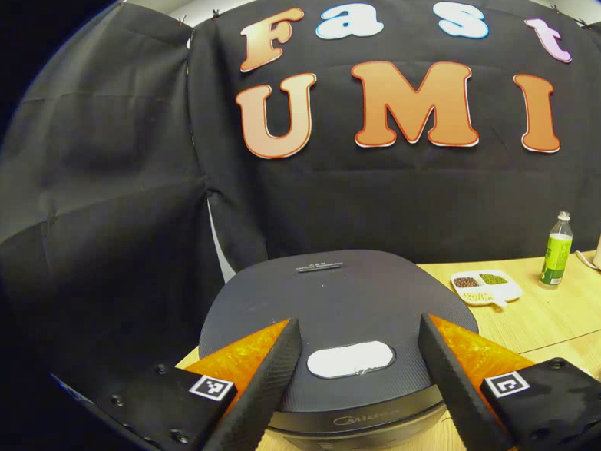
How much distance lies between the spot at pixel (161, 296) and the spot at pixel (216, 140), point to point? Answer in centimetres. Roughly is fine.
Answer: around 67 cm
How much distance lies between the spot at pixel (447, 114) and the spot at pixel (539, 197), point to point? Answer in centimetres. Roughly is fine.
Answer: around 39 cm
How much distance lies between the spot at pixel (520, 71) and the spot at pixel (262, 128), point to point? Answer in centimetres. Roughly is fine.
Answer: around 87 cm
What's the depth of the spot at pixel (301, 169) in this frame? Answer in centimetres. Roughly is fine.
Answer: around 76 cm
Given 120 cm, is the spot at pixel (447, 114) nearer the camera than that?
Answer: yes
